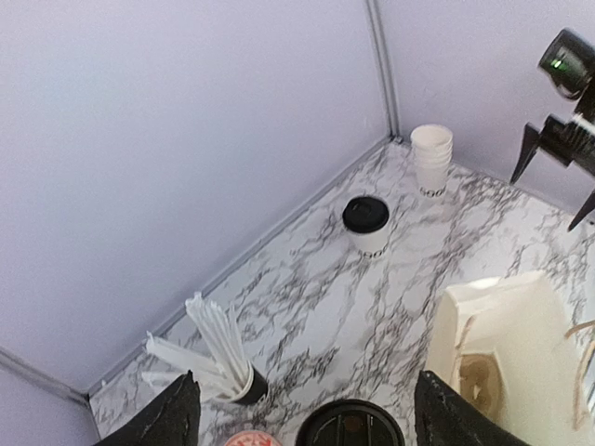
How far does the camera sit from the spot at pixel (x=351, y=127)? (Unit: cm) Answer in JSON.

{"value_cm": 81.6}

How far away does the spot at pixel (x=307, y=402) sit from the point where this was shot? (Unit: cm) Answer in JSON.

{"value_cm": 47.0}

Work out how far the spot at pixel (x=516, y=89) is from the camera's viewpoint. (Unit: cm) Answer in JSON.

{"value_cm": 55.8}

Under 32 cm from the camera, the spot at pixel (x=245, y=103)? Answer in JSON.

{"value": false}

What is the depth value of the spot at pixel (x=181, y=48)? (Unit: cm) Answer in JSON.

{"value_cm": 46.4}

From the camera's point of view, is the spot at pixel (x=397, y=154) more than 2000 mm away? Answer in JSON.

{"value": false}

